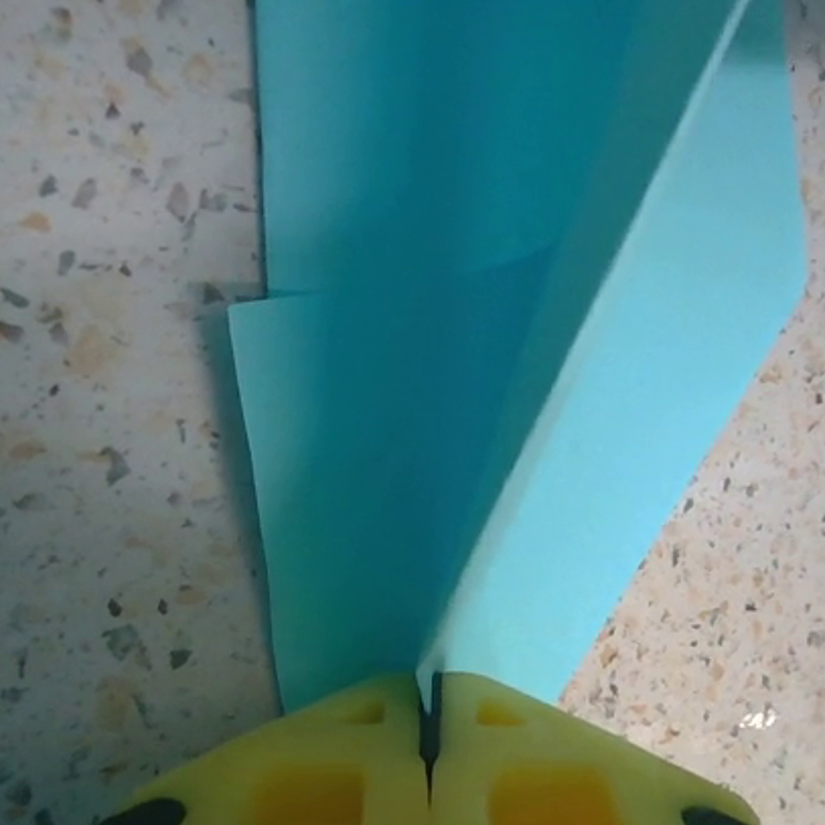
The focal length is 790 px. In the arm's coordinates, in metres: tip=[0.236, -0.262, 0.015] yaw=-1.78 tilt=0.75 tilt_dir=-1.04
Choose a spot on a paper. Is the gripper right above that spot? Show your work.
Paper: pixel (546, 286)
Spot straight below the gripper: (407, 702)
Offset right in the image ≈ 0.020 m
Offset up in the image ≈ 0.053 m
Image right, in the arm's axes = (cos(yaw), sin(yaw)) = (cos(-1.78), sin(-1.78)) = (-0.208, -0.978)
Image up, in the arm's axes = (-sin(yaw), cos(yaw)) = (0.978, -0.208)
Move = offset right * image right + offset up * image up = 0.020 * (-0.208, -0.978) + 0.053 * (0.978, -0.208) = (0.048, -0.031) m
Target = tip + move = (0.236, -0.262) + (0.048, -0.031) = (0.284, -0.293) m
Length of the move = sqrt(0.048^2 + (-0.031)^2) = 0.057 m
Lined up (within 0.02 m)? 0.057 >= 0.02, so no
